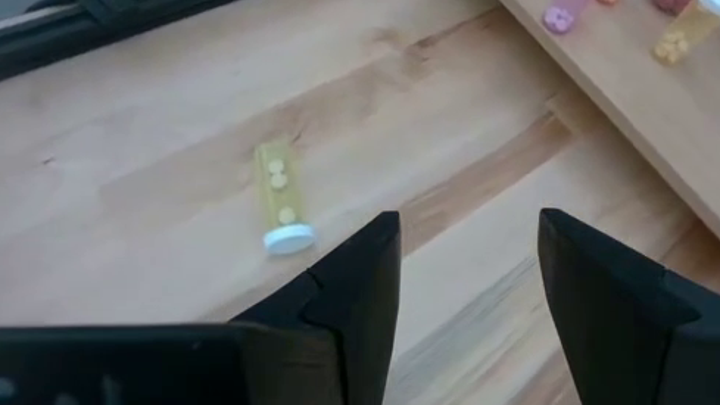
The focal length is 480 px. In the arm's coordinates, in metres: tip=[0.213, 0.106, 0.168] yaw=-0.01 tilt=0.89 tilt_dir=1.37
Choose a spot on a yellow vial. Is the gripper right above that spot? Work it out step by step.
Yellow vial: pixel (280, 195)
Spot straight below the gripper: (369, 342)
Gap right in the picture ≈ -0.059 m
Gap up in the picture ≈ 0.081 m
Picture right, in the arm's axes = (cos(yaw), sin(yaw)) = (cos(-0.01), sin(-0.01)) = (1.000, -0.010)
Picture up, in the arm's axes = (-sin(yaw), cos(yaw)) = (0.010, 1.000)
Move = gap right · picture right + gap up · picture up = -0.059 · (1.000, -0.010) + 0.081 · (0.010, 1.000) = (-0.058, 0.082) m
New position = tip + move = (0.213, 0.106) + (-0.058, 0.082) = (0.155, 0.188) m
Length of the move = √((-0.058)² + 0.082²) = 0.100 m
Lined up (within 0.02 m)? 0.100 ≥ 0.02, so no
